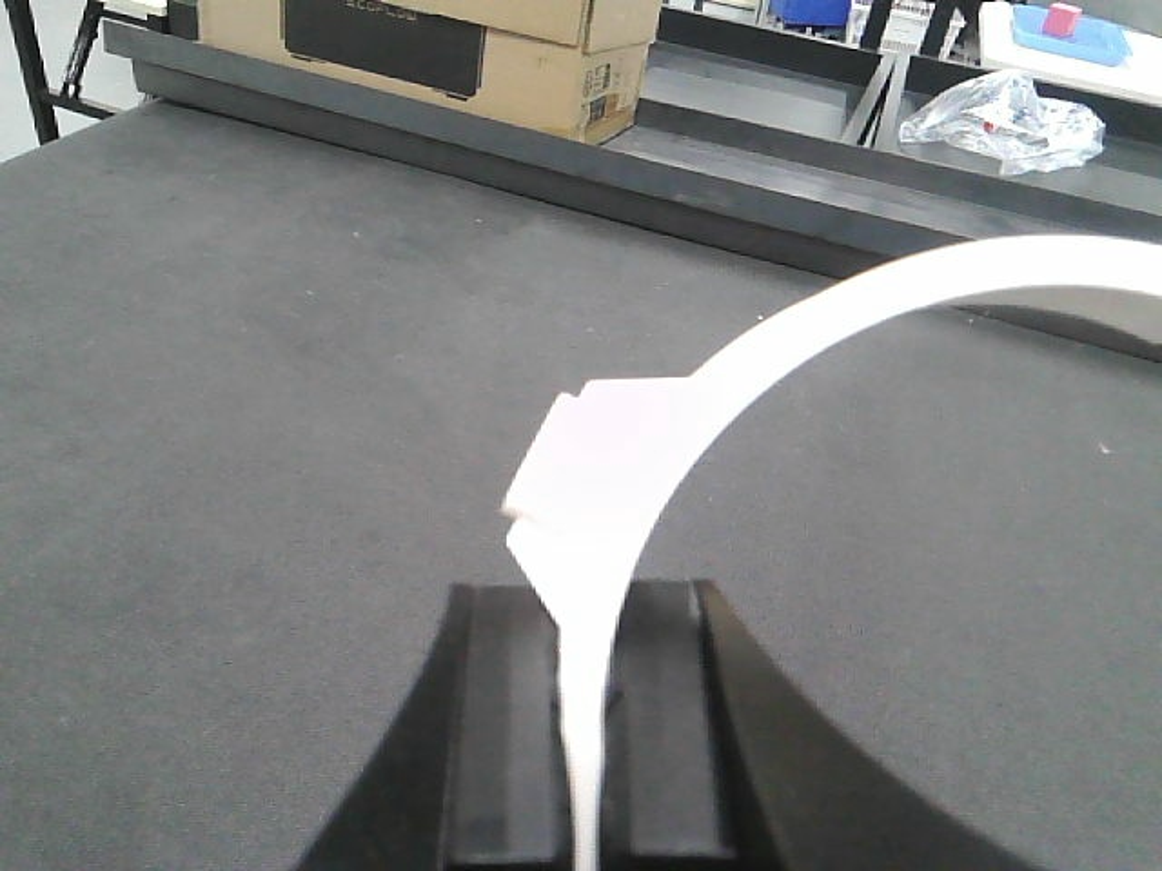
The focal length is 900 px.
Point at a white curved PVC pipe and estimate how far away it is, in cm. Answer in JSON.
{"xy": [614, 449], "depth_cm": 12.3}
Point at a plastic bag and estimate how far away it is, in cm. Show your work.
Pixel: (994, 117)
Edge pixels: (936, 99), (1100, 151)
Size in pixels = sqrt((1100 - 936)^2 + (151 - 99)^2) = 172 px
Real size ≈ 28.8 cm
Distance from the camera = focal length * real size / size in pixels = 900 * 28.8 / 172 = 150.7 cm
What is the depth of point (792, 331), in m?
0.118
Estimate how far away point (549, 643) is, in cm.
9.6
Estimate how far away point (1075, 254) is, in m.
0.113
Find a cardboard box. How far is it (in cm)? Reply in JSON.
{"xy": [563, 89], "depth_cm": 96.2}
